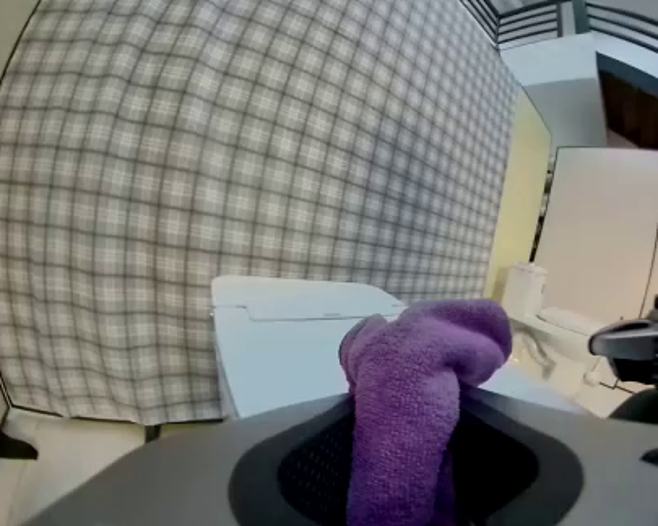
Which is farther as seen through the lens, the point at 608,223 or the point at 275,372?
the point at 608,223

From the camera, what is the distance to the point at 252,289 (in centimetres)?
46.5

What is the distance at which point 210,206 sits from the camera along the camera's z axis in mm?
568

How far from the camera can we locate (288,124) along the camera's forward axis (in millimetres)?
598

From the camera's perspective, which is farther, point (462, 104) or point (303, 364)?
point (462, 104)

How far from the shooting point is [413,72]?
0.71 m

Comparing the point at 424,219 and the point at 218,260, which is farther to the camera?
the point at 424,219

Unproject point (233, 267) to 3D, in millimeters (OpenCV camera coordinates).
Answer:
(-235, 9, 614)

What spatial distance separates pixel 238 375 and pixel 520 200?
5.736 feet

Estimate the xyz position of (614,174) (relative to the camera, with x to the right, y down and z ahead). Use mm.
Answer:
(2105, -751, 1001)

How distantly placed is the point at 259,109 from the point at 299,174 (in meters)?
0.19

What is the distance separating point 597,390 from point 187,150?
2154 millimetres

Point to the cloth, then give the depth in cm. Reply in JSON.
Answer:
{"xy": [406, 427], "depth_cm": 7.5}

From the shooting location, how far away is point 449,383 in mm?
78

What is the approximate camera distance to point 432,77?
0.75 m

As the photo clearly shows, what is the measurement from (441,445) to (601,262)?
212.8cm

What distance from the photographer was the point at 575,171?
4.209 ft

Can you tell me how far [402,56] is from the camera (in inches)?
26.62

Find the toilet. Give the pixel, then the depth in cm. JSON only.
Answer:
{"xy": [286, 340], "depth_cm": 31.6}
